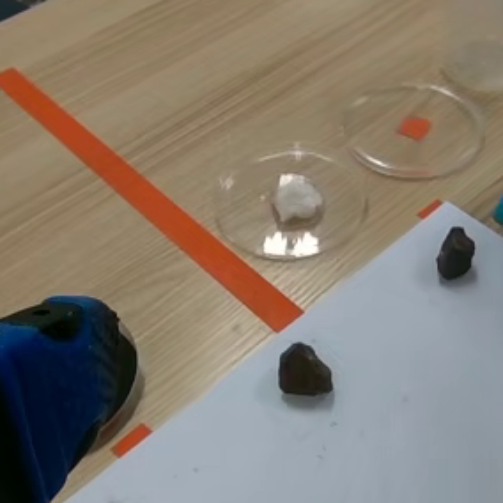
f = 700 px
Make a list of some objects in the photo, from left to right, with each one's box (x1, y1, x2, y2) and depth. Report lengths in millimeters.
- clear petri dish: [214, 145, 367, 260]; 416 mm
- white rock: [273, 174, 324, 225]; 417 mm
- dark brown rock: [278, 344, 333, 397]; 340 mm
- clear petri dish: [344, 83, 485, 181]; 465 mm
- dark brown rock: [436, 227, 475, 280]; 381 mm

